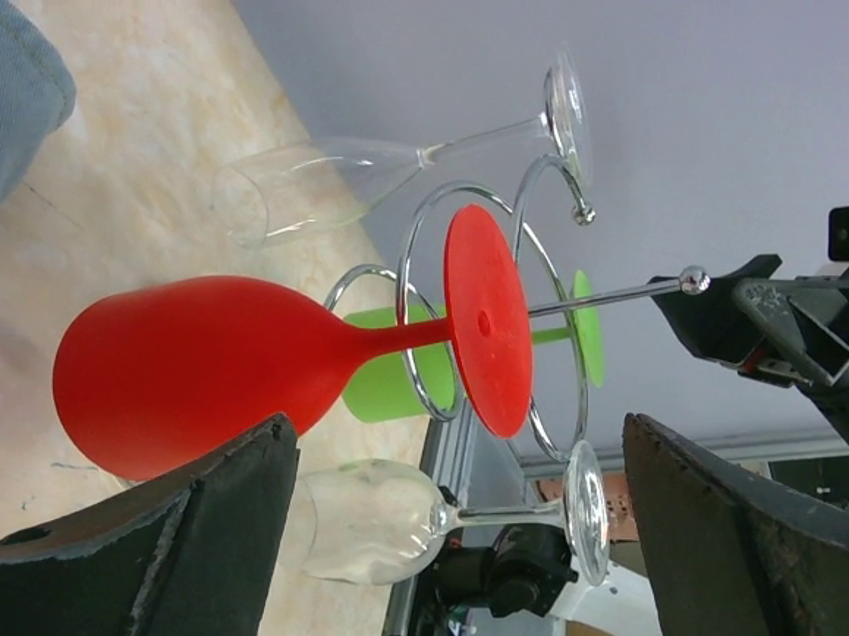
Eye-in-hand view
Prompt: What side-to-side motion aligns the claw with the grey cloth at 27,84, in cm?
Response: left by 18.8

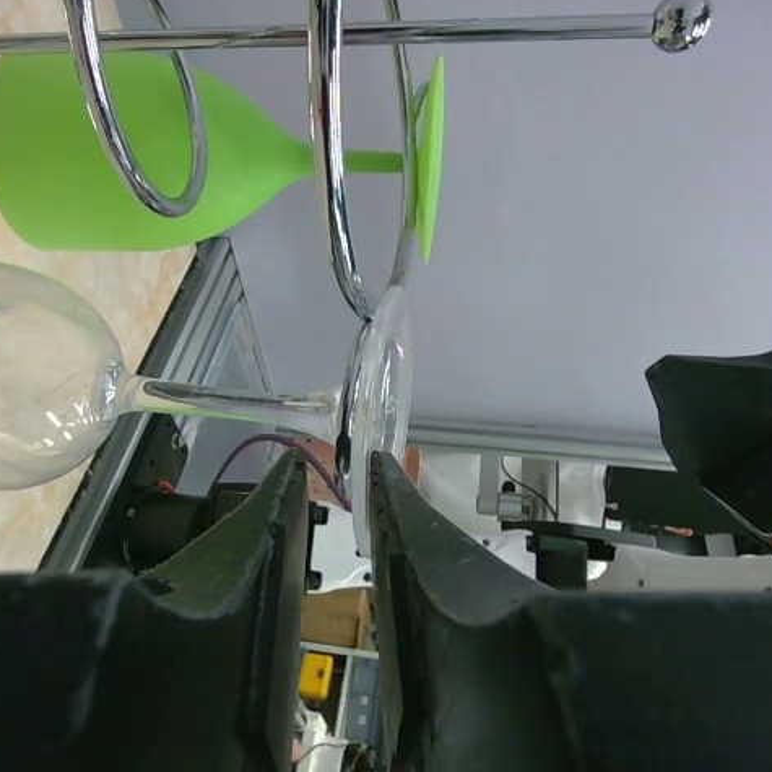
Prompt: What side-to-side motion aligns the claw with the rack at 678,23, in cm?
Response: right by 8.1

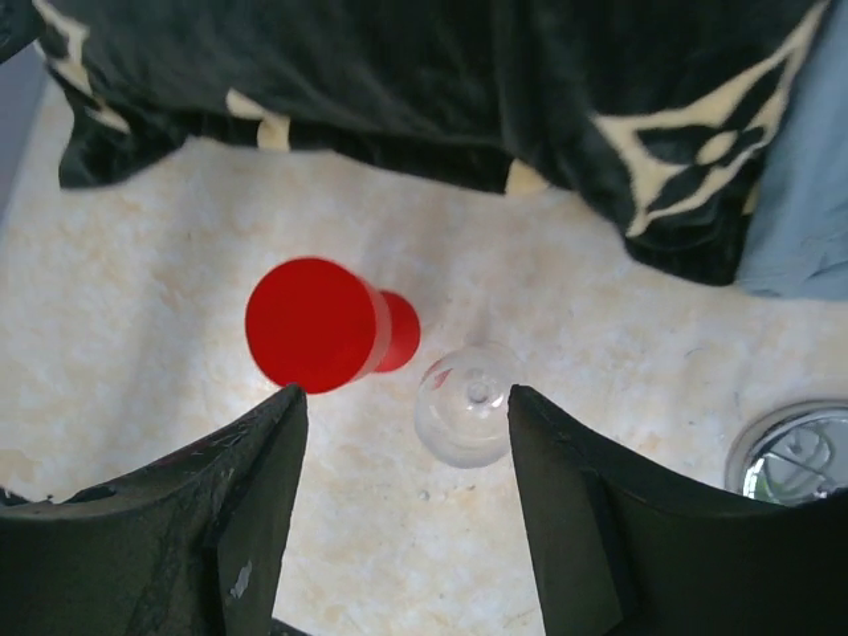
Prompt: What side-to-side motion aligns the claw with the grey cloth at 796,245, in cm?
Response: right by 27.1

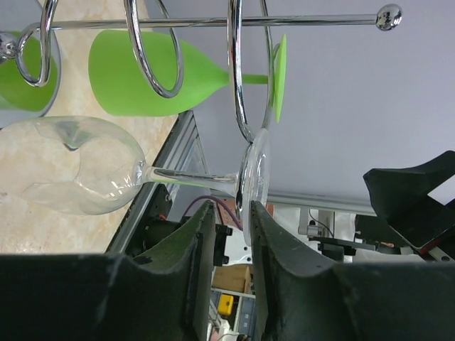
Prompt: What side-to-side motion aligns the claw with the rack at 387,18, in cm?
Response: right by 8.5

